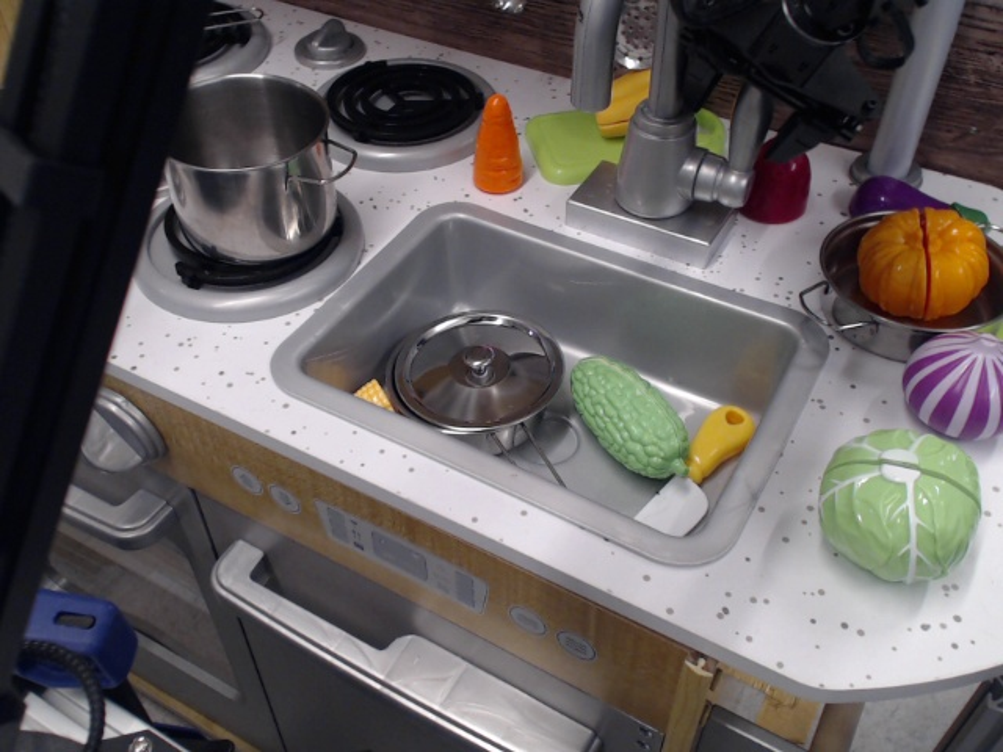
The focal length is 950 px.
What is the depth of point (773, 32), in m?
0.43
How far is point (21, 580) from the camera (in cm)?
19.4
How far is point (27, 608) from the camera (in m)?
0.20
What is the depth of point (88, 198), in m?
0.16
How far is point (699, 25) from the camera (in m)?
0.47
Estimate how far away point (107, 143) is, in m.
0.16
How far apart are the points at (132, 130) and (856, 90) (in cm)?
39.8
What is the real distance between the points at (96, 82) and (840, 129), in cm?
41.9
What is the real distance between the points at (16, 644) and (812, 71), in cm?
42.3
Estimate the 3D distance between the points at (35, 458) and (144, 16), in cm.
8.5
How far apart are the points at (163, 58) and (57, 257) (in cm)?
3.9
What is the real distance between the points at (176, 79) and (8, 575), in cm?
10.4
